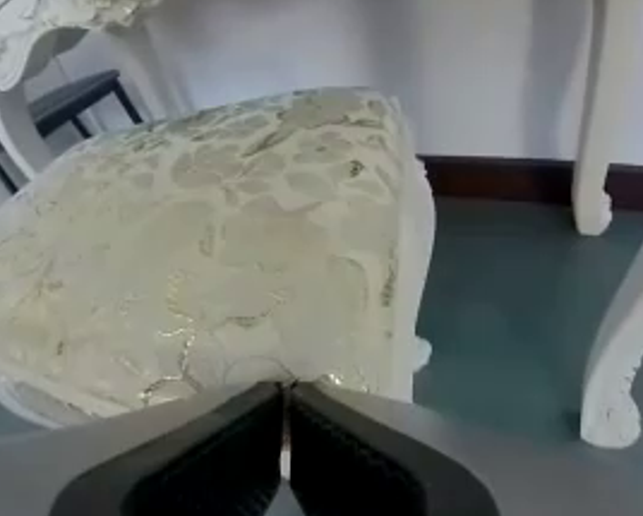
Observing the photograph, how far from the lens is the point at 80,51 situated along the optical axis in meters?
0.838

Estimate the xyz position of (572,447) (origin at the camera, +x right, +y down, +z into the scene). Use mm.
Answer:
(321, 252, 402)

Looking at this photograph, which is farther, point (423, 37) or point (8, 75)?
point (423, 37)

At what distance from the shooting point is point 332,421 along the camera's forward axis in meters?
0.087

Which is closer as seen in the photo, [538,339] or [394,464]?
[394,464]

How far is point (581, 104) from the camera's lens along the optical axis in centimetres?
51.9

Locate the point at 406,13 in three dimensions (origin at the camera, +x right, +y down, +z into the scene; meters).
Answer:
(0.152, -0.413, 0.526)

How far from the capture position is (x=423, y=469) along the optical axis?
0.067 m

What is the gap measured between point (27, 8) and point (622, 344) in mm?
707

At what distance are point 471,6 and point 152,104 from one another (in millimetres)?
739

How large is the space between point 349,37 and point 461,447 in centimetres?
68.8

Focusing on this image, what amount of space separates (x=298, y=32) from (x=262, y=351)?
2.261 feet

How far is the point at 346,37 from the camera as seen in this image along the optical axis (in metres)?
0.597

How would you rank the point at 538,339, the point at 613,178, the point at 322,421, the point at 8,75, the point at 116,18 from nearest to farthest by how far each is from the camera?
the point at 322,421
the point at 116,18
the point at 8,75
the point at 538,339
the point at 613,178

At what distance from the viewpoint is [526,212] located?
0.673m

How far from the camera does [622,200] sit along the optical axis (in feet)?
1.930

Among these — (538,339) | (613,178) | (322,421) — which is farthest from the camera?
(613,178)

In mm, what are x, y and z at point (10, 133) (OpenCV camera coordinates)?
(-554, -206, 490)

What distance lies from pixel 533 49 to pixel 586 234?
13.68 inches

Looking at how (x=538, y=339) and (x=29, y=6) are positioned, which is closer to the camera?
(x=29, y=6)

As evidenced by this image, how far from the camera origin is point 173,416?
3.33 inches

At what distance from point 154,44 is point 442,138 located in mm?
701

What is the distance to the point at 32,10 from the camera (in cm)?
26.9
